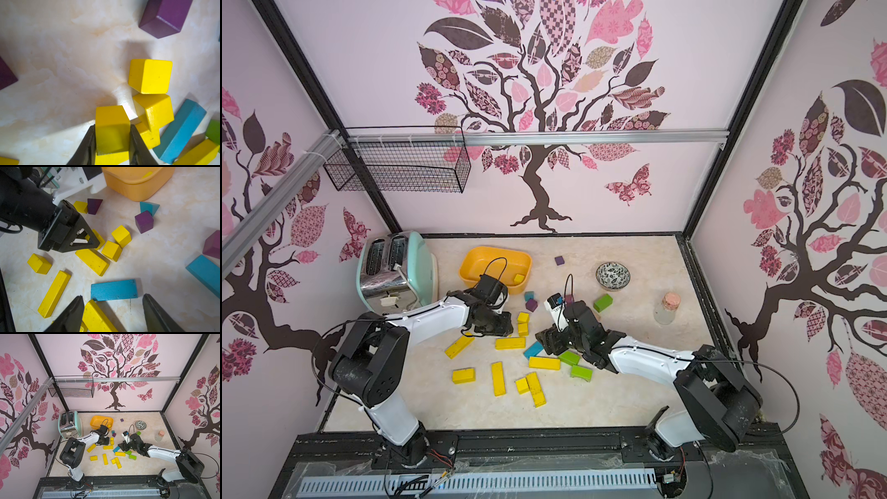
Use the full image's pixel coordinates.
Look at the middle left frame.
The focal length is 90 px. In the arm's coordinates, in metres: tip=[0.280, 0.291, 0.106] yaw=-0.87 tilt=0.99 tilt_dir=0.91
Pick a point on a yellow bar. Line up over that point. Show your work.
Yellow bar: pixel (98, 319)
Where the gripper would land: (128, 300)
Error right in the picture ≈ -0.048 m
Error up in the picture ≈ -0.025 m
Picture right, in the arm's axes = (cos(yaw), sin(yaw)) = (cos(-0.87), sin(-0.87)) = (0.645, -0.764)
Picture up, in the arm's axes = (-sin(yaw), cos(yaw)) = (0.764, 0.645)
Move = error right × picture right + error up × picture up = -0.048 × (0.645, -0.764) + (-0.025) × (0.764, 0.645) = (-0.050, 0.021) m
New position = tip + move = (0.280, 0.291) + (-0.050, 0.021) = (0.230, 0.312) m
Distance to move = √((-0.050)² + 0.021²) = 0.054 m
Lined up before the move (within 0.02 m)? 0.054 ≥ 0.02, so no
